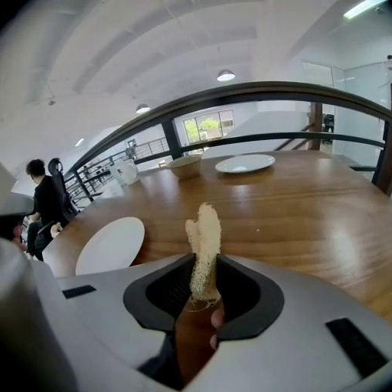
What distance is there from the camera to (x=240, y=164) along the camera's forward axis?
0.325 metres

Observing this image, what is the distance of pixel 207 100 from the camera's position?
405mm

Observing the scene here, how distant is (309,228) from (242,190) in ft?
0.449

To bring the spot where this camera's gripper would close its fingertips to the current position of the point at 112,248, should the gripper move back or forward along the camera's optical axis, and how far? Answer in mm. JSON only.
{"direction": "forward", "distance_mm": 68}

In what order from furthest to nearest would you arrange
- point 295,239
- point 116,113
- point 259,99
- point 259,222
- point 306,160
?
1. point 116,113
2. point 259,99
3. point 306,160
4. point 259,222
5. point 295,239

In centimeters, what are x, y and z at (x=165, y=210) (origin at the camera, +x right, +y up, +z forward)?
(-6.3, -3.0, 23.4)

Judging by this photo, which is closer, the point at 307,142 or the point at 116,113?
the point at 307,142

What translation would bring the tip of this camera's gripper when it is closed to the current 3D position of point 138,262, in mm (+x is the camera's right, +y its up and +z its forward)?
(-87, -37, 36)

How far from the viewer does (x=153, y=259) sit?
14.2cm

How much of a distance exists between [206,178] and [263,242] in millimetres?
223

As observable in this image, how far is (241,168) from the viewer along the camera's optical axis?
30.6 cm

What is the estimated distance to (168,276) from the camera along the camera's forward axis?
69 millimetres

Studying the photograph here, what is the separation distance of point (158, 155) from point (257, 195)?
599 millimetres

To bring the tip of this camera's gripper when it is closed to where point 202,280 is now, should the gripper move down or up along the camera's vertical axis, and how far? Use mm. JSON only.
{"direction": "down", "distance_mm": 22}

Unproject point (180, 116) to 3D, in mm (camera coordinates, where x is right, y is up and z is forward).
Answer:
(-80, 370, 487)

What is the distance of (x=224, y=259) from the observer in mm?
84

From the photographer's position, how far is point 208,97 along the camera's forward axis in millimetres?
397

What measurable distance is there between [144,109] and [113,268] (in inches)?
175.79

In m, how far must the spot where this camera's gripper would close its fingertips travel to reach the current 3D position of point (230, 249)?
0.040

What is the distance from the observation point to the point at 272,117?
137.6 centimetres

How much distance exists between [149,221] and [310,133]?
723 mm

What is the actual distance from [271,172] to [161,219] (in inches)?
10.66

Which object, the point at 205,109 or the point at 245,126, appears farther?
the point at 245,126

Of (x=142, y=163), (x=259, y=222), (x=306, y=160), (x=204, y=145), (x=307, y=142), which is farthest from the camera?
(x=307, y=142)

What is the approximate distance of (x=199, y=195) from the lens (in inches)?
9.73

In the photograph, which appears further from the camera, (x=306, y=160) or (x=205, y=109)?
(x=205, y=109)

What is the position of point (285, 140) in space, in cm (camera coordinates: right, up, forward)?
(143.2, 91.6, 145.6)
